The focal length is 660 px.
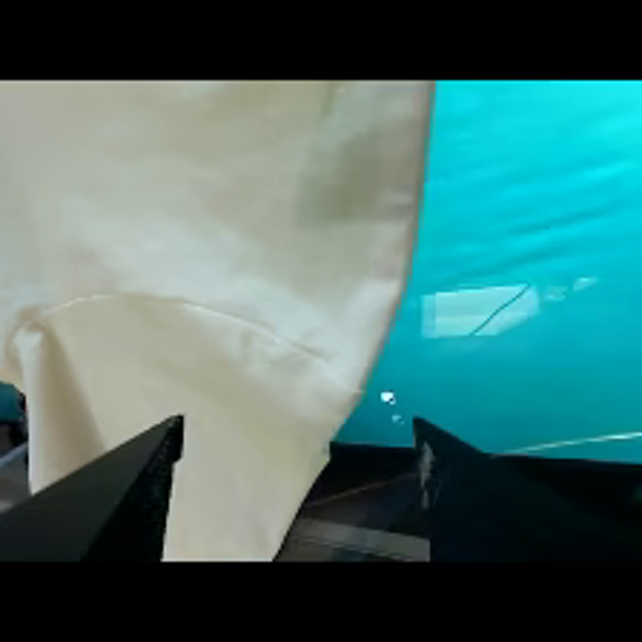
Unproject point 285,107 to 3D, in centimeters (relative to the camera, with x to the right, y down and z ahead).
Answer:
(0.2, -6.8, 18.0)

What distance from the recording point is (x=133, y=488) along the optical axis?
0.128 meters

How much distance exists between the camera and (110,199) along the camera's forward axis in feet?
0.786

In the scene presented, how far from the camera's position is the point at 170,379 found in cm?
26.5

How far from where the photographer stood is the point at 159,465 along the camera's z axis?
144 millimetres

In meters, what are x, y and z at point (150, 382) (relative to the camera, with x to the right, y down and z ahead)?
(-0.054, 0.011, 0.274)

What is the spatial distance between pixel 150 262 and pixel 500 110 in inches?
5.34

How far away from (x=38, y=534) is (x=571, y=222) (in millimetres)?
131

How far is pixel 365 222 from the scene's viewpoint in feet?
0.598

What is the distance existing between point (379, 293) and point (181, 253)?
76 millimetres

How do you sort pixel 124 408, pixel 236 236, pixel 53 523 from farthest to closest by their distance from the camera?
pixel 124 408, pixel 236 236, pixel 53 523

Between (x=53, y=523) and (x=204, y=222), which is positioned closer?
(x=53, y=523)

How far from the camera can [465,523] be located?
131 millimetres

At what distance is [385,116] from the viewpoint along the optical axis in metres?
0.165

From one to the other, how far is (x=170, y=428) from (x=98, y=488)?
3.5 centimetres

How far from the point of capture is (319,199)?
18.7 cm

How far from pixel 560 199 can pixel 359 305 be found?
0.064 m

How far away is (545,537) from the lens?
10.6 cm

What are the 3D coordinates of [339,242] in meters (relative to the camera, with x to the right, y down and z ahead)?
(0.017, -0.033, 0.190)

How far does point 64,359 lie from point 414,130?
0.647ft

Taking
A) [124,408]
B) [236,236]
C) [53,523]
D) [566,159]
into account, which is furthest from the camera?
[124,408]

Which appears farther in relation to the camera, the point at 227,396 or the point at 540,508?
the point at 227,396
